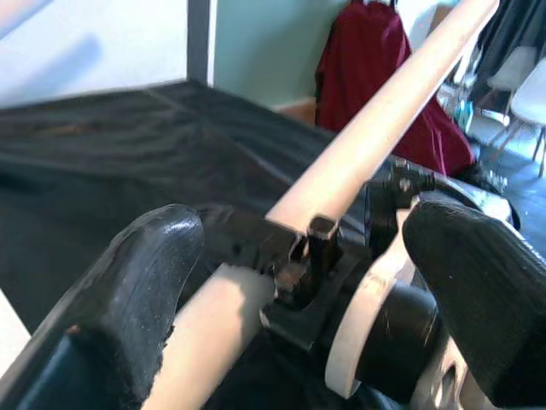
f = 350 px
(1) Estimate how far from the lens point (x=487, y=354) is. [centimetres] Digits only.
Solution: 7.0
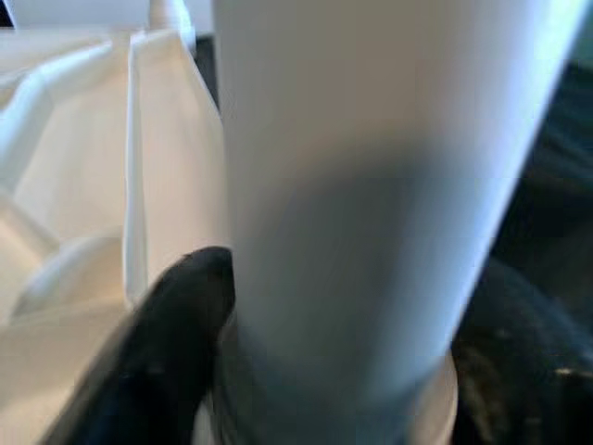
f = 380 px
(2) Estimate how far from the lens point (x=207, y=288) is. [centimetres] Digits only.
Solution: 7.2
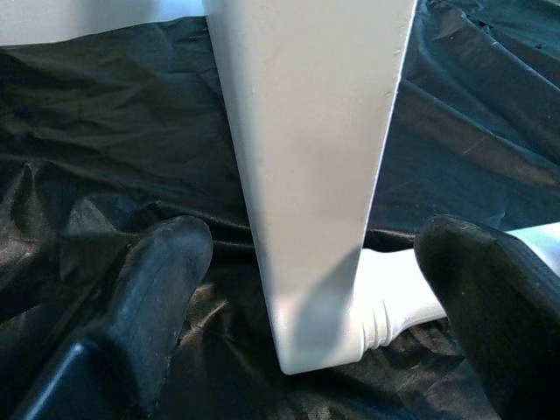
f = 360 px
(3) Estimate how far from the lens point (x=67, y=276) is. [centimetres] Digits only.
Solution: 20.0
